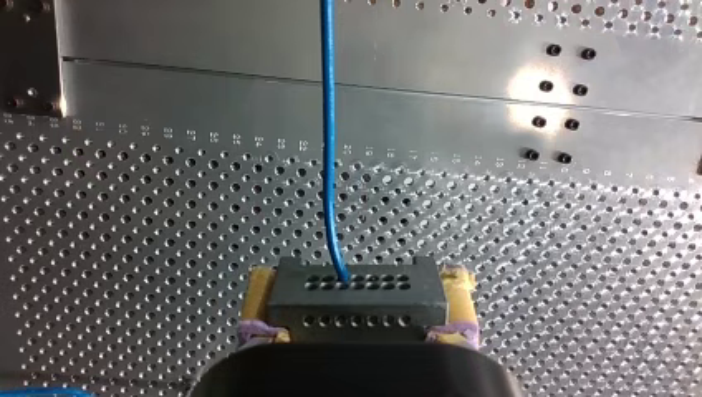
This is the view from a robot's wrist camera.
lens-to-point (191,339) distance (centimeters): 51.1
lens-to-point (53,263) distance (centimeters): 48.5
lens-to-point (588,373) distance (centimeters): 53.5
